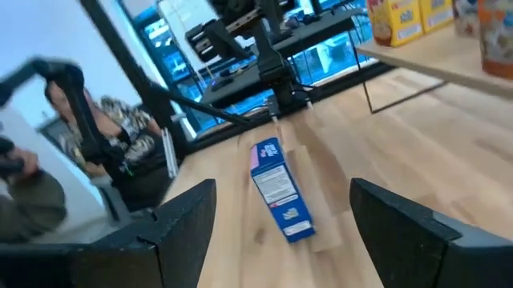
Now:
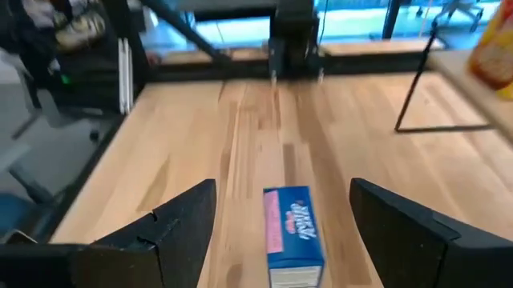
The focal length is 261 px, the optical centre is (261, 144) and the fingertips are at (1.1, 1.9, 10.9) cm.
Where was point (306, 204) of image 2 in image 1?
[273, 143]
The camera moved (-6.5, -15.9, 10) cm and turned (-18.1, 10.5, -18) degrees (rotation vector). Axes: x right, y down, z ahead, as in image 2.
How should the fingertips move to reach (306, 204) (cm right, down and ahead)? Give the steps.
Same point in image 1: (273, 143)
Lens distortion: small
Without the rotation = (273, 143) rotated by (18.1, -10.5, 18) degrees = (238, 55)
Disparity in y = 55 - 204 = -149 px
Pixels from centre = 55 - 144 = -89 px
Depth = (focal length · move down - pixels from centre · move ahead) / disparity = (261 · (-15.9) - (-89) · 10) / (-149) = (-4149.9 - (-890)) / (-149) = -3259.9 / (-149) = 21.9 cm
Right of the camera = (x - centre x) · depth / focal length = (306 - 261) · 21.9 / 261 = 3.8 cm
Down from the camera = (y - centre y) · depth / focal length = (204 - 144) · 21.9 / 261 = 5.0 cm
Offset = (right, down, depth) - fingertips = (3.8, 5.0, 21.9) - (1.1, 1.9, 10.9) = (2.7, 3.1, 11.0) cm
Between the fingers? no
